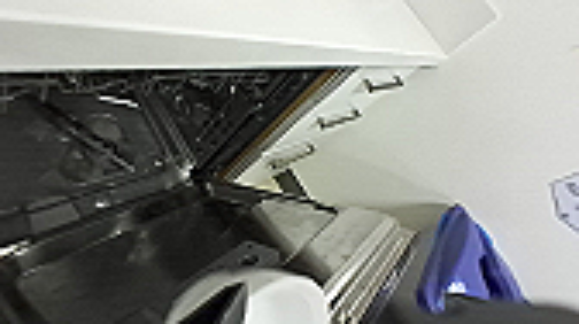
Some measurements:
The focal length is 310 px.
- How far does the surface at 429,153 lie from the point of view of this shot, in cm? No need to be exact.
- Roughly 105 cm.
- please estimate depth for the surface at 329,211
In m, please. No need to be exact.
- I'd estimate 0.67 m.
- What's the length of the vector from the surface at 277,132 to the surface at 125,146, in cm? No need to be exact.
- I get 49 cm.
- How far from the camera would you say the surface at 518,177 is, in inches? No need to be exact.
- Looks like 36 in.
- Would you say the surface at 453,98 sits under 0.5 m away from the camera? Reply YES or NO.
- NO
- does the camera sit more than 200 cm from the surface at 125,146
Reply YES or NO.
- NO
